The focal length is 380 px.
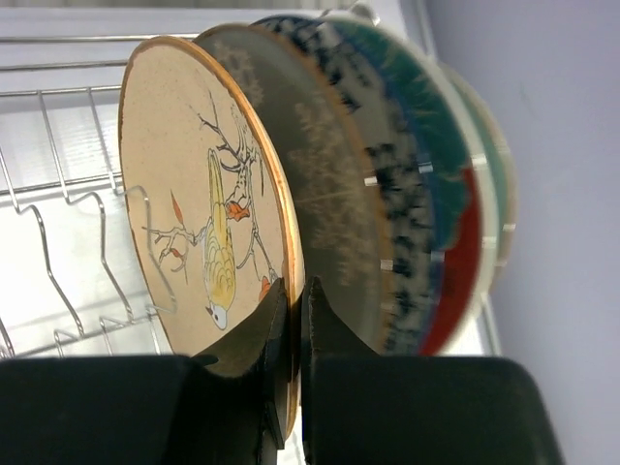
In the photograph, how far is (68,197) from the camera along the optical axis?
0.29 m

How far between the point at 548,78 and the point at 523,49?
0.128ft

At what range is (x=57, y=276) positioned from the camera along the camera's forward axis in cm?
28.5

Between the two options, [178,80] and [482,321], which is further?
[482,321]

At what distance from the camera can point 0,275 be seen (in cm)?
27.0

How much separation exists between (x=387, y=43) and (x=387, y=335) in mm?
131

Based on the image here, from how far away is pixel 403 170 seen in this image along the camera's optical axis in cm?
15.9

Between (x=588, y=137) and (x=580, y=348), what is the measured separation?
0.23m

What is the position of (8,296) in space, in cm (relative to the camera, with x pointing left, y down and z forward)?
(21.8, 4.4, 27.2)

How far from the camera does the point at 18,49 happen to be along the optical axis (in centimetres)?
27.5

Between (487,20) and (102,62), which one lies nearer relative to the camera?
(102,62)

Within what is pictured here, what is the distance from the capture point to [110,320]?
29.7 centimetres

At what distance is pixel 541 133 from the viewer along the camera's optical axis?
1.253 feet

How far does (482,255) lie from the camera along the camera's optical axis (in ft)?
0.53

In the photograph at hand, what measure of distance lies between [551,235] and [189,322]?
378 millimetres

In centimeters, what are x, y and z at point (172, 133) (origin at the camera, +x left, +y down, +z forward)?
(6.8, -5.0, 18.7)

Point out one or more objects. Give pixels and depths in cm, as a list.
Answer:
- dark plate [325, 194]: 18.1 cm
- blue-patterned plate [407, 194]: 15.9 cm
- rack [58, 194]: 28.6 cm
- yellow bird [221, 262]: 18.6 cm
